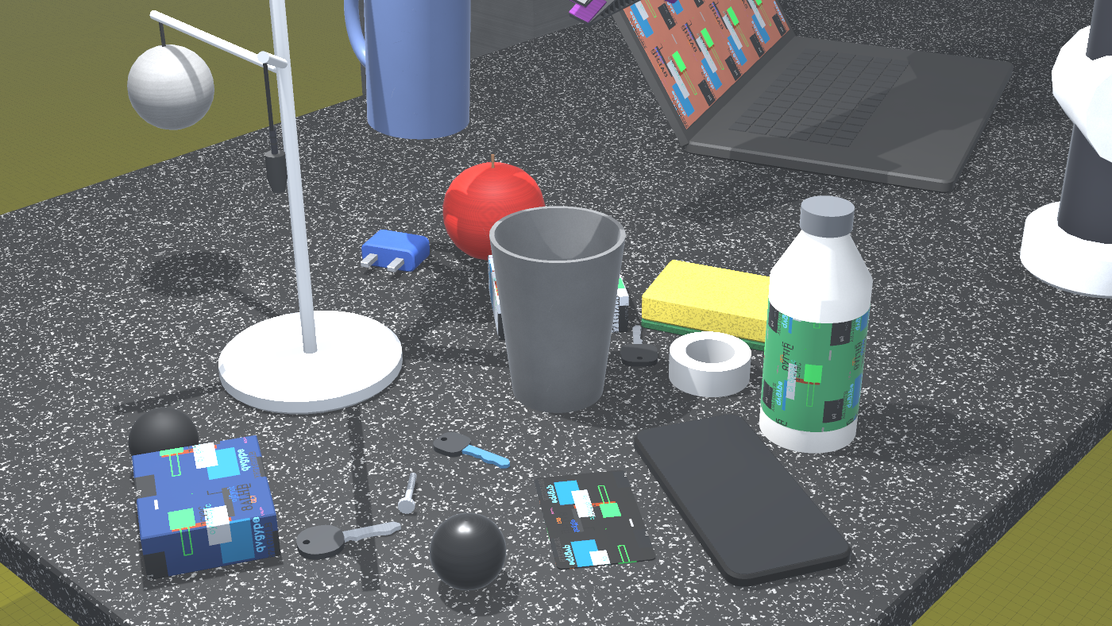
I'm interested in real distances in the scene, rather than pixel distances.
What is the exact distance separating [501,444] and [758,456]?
155 millimetres

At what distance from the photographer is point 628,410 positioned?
2.964 feet

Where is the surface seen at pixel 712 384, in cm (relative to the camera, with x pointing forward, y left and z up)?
(91.2, -10.0, -4.5)

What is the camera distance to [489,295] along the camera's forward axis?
1.04 m

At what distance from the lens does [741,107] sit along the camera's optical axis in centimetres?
136.3

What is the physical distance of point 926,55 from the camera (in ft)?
4.93

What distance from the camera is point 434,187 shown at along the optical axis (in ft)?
4.02

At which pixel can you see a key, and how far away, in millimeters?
(335, 539), 780 millimeters

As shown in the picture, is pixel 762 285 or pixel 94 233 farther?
pixel 94 233

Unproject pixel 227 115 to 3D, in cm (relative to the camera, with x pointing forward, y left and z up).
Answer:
(326.6, 74.8, 45.0)

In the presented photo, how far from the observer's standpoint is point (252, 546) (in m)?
0.76

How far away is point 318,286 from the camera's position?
41.67 inches

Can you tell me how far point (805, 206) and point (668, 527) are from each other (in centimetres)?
19.7

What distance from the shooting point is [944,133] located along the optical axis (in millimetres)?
1299

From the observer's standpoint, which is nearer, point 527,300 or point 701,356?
point 527,300

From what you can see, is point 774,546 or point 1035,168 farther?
point 1035,168

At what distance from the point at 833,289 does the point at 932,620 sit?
1.02 m

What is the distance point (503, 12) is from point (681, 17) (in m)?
1.57

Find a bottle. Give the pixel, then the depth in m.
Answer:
(816, 333), 0.822 m
